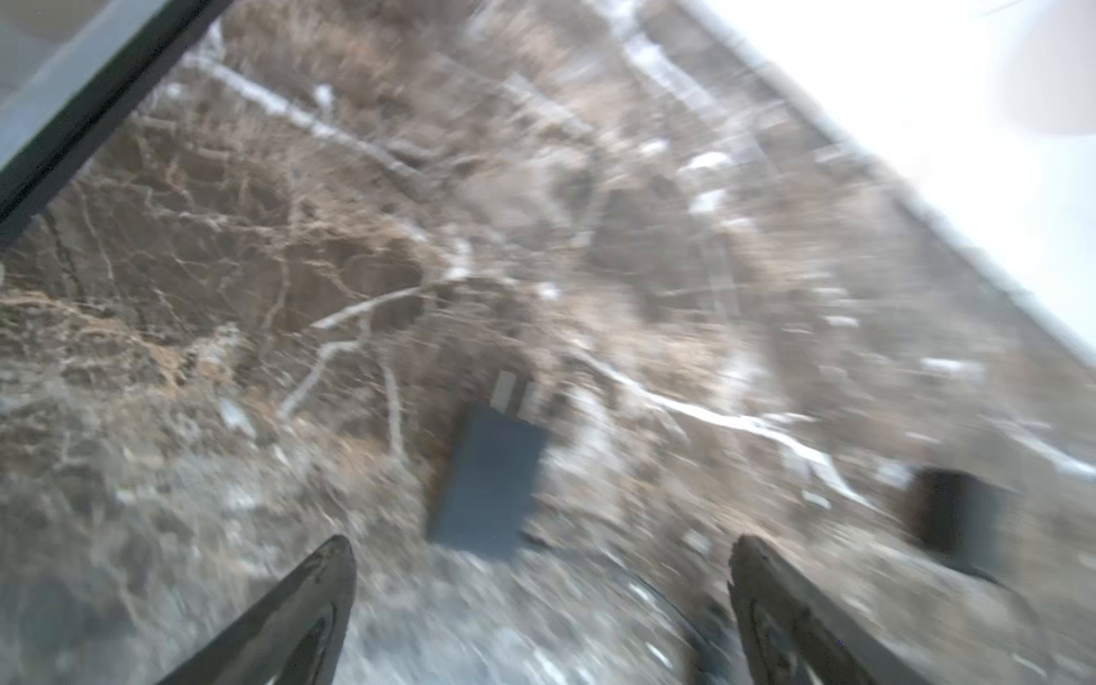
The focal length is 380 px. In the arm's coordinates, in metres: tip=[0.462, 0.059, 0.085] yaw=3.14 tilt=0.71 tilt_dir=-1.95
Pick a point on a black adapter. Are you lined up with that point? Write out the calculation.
Black adapter: at (490, 480)
Where the gripper would land, going straight down: (498, 518)
Gap right in the image: about -0.004 m
Gap up in the image: about 0.013 m
Image right, in the arm's axes = (cos(yaw), sin(yaw)) = (cos(3.14), sin(3.14)) = (-1.000, 0.002)
Image up, in the arm's axes = (-sin(yaw), cos(yaw)) = (-0.002, -1.000)
Move = gap right * image right + gap up * image up = -0.004 * (-1.000, 0.002) + 0.013 * (-0.002, -1.000) = (0.004, -0.013) m
New position = tip + move = (0.462, 0.059) + (0.004, -0.013) = (0.466, 0.046) m
Distance to move = sqrt(0.004^2 + (-0.013)^2) = 0.014 m
Lined up (within 0.02 m)? 0.014 < 0.02, so yes
